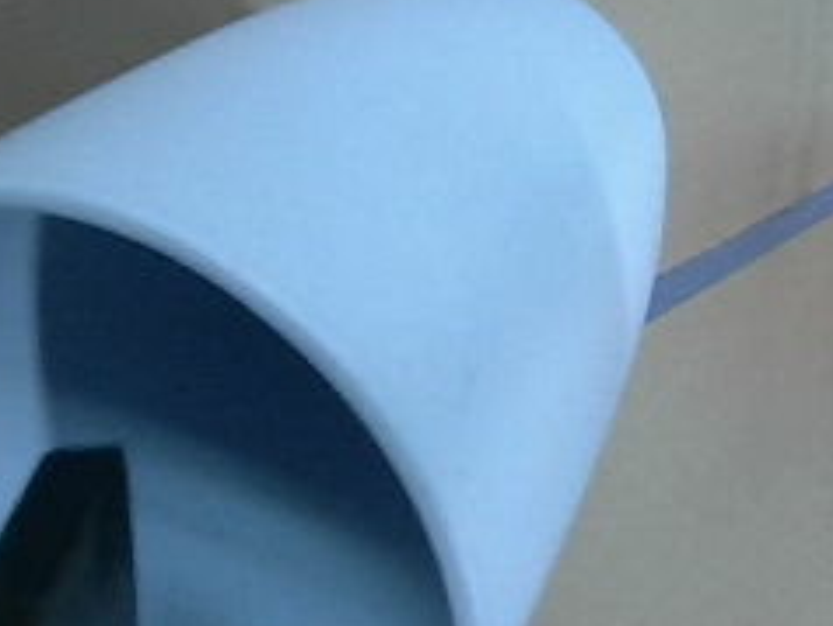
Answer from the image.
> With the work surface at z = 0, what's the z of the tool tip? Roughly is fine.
8 centimetres
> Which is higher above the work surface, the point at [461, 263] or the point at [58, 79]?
The point at [461, 263]
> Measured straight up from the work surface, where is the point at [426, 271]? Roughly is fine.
7 centimetres
